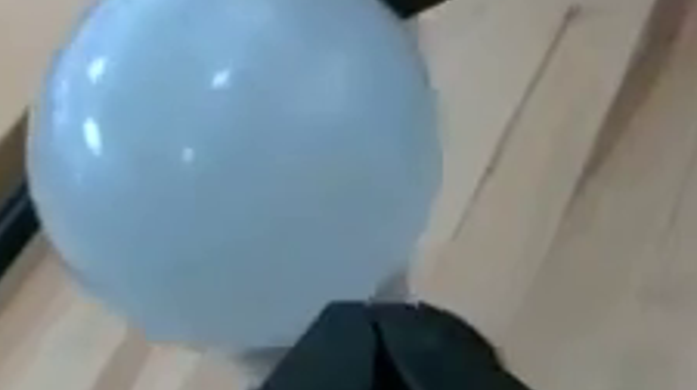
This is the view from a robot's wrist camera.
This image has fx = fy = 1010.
Determine the physical width of the bulb. Tell me briefly. Just about 5.3 cm.
